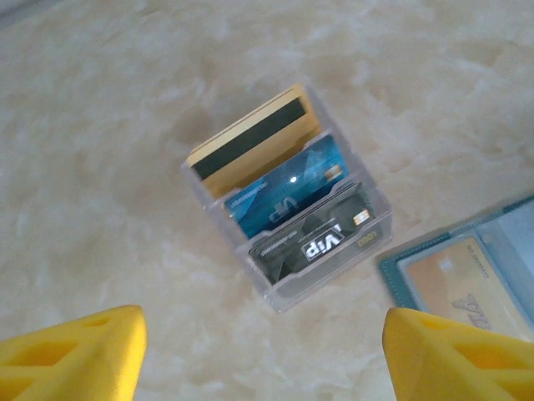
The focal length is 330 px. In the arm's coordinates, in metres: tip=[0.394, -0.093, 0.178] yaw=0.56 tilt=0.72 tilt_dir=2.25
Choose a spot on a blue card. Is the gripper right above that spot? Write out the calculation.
Blue card: at (284, 188)
Spot straight below the gripper: (284, 303)
Gap right in the image: about 0.002 m
Gap up in the image: about 0.075 m
Image right, in the arm's axes = (cos(yaw), sin(yaw)) = (cos(0.56), sin(0.56)) = (0.847, 0.531)
Image up, in the arm's axes = (-sin(yaw), cos(yaw)) = (-0.531, 0.847)
Move = gap right * image right + gap up * image up = 0.002 * (0.847, 0.531) + 0.075 * (-0.531, 0.847) = (-0.038, 0.065) m
Target = tip + move = (0.394, -0.093) + (-0.038, 0.065) = (0.356, -0.028) m
Length of the move = sqrt((-0.038)^2 + 0.065^2) = 0.075 m
Lined up (within 0.02 m)? 0.075 >= 0.02, so no
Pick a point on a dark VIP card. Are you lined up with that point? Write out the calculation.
Dark VIP card: at (320, 238)
Spot straight below the gripper: (284, 303)
Gap right in the image: about 0.027 m
Gap up in the image: about 0.045 m
Image right, in the arm's axes = (cos(yaw), sin(yaw)) = (cos(0.56), sin(0.56)) = (0.847, 0.531)
Image up, in the arm's axes = (-sin(yaw), cos(yaw)) = (-0.531, 0.847)
Move = gap right * image right + gap up * image up = 0.027 * (0.847, 0.531) + 0.045 * (-0.531, 0.847) = (-0.001, 0.052) m
Target = tip + move = (0.394, -0.093) + (-0.001, 0.052) = (0.393, -0.041) m
Length of the move = sqrt((-0.001)^2 + 0.052^2) = 0.052 m
Lined up (within 0.02 m)? 0.052 >= 0.02, so no
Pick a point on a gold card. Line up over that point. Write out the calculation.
Gold card: at (255, 146)
Spot straight below the gripper: (284, 303)
Gap right in the image: about -0.016 m
Gap up in the image: about 0.102 m
Image right, in the arm's axes = (cos(yaw), sin(yaw)) = (cos(0.56), sin(0.56)) = (0.847, 0.531)
Image up, in the arm's axes = (-sin(yaw), cos(yaw)) = (-0.531, 0.847)
Move = gap right * image right + gap up * image up = -0.016 * (0.847, 0.531) + 0.102 * (-0.531, 0.847) = (-0.068, 0.078) m
Target = tip + move = (0.394, -0.093) + (-0.068, 0.078) = (0.326, -0.015) m
Length of the move = sqrt((-0.068)^2 + 0.078^2) = 0.103 m
Already lined up (within 0.02 m)? 0.103 >= 0.02, so no
